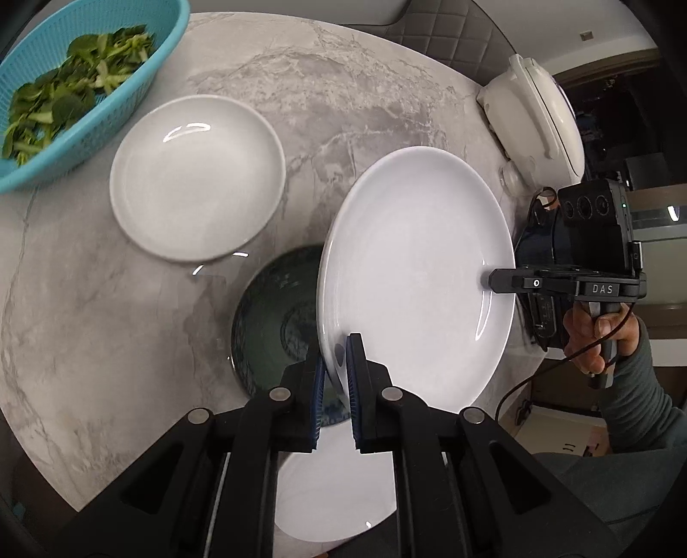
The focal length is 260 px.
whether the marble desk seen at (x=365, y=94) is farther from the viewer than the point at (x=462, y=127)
No
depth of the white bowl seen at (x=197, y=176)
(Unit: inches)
Its depth is about 8.3 in.
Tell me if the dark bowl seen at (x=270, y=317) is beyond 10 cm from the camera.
Yes
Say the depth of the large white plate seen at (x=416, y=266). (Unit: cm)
It's about 15.7 cm away.
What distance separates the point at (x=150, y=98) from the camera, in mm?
The point at (x=150, y=98) sits about 177 mm away.
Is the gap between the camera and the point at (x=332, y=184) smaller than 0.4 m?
Yes
